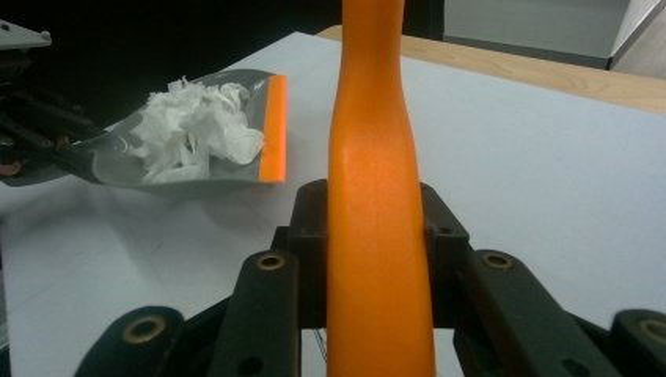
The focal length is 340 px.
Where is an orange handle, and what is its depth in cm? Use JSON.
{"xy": [380, 314], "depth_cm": 7.0}
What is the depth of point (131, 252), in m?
0.30
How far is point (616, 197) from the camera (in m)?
0.24
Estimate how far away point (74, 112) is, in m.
0.30
